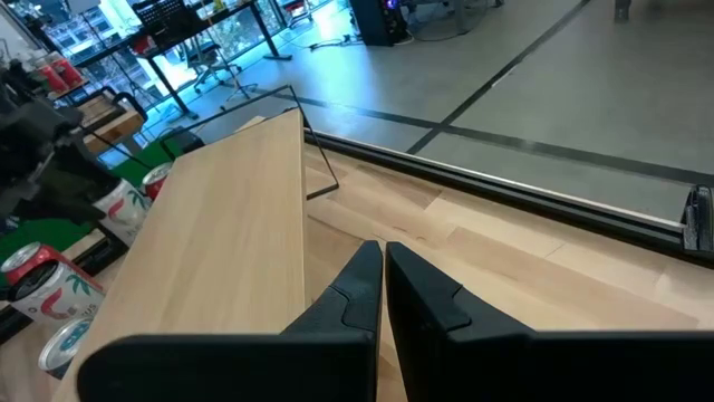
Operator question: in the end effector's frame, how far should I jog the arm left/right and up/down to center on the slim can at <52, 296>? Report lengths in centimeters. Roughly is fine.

left by 29 centimeters, down by 15 centimeters

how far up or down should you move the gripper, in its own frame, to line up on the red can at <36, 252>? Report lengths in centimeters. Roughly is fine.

down by 12 centimeters

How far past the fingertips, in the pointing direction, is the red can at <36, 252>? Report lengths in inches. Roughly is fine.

9 inches

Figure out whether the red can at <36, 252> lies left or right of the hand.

left

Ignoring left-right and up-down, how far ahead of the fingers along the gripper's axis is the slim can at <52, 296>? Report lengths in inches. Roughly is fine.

7 inches

